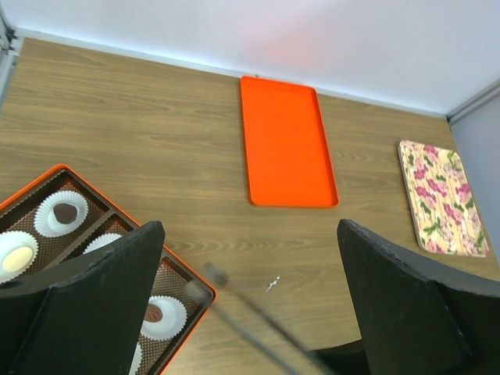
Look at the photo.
How far apart are the fingertips and the small white scrap near 273,283 (mm)? Answer: Approx. 436 millimeters.
Looking at the image, does the box near 65,167 sit to the right of the end effector? Answer: No.
Determine if the dark chocolate near 153,313 is positioned left of the end effector. Answer: Yes.
Please estimate how far the dark chocolate near 153,313 lies ahead of the gripper tips along its pointing axis. In mm, please. Answer: Approx. 63 millimeters.
Measured only along the gripper's pointing direction, how far away from the fingertips is the box near 65,167 (mm)? Answer: Approx. 240 millimeters.
